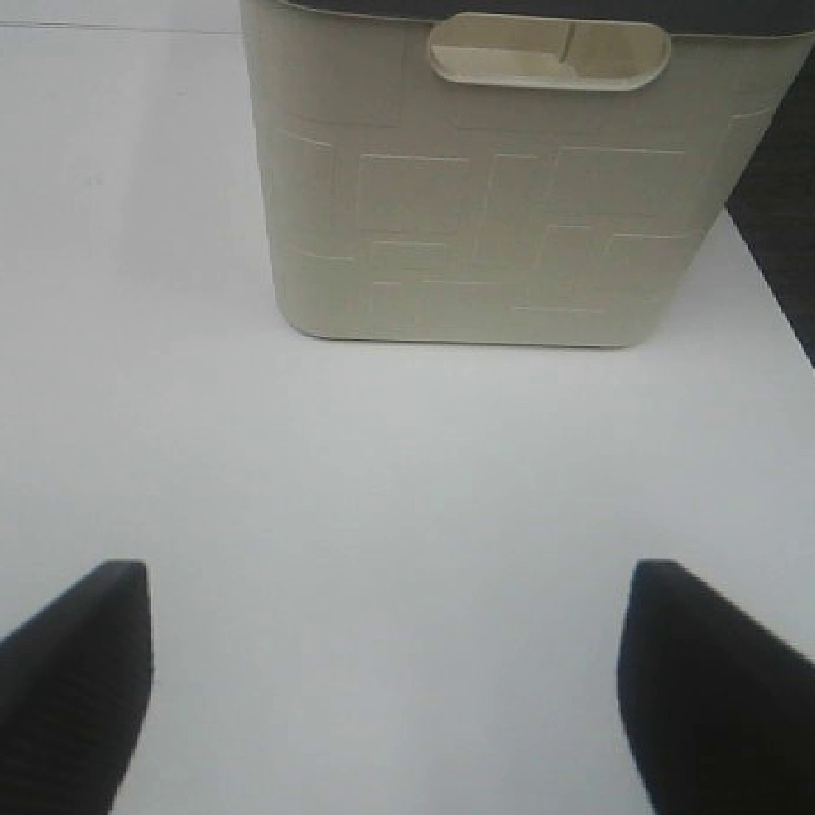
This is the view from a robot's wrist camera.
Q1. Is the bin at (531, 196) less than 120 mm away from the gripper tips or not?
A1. no

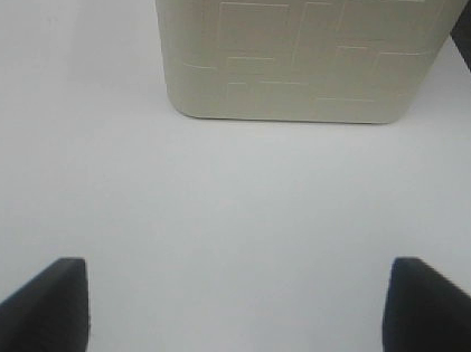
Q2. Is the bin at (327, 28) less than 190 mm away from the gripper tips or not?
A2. no

